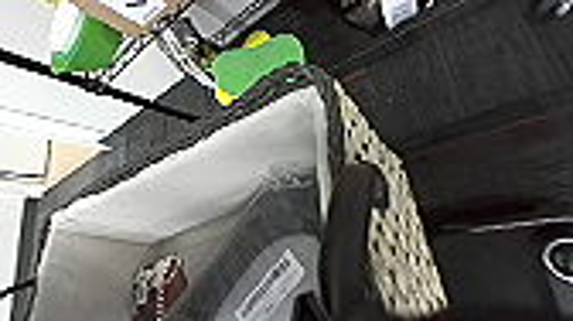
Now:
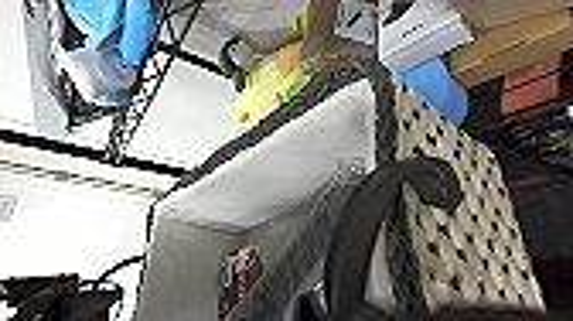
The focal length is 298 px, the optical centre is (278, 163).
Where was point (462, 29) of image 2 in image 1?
out of view
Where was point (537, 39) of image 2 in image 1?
out of view
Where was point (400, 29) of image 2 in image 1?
out of view
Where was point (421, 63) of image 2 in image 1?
out of view
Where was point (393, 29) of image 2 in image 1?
out of view
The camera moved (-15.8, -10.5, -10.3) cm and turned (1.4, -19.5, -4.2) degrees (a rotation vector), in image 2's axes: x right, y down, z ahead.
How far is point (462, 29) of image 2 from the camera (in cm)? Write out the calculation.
Same point in image 1: out of view, so can't triangulate
Depth by eye: about 36.3 cm
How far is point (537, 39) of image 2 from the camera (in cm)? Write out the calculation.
Same point in image 1: out of view, so can't triangulate
Depth by eye: about 32.9 cm
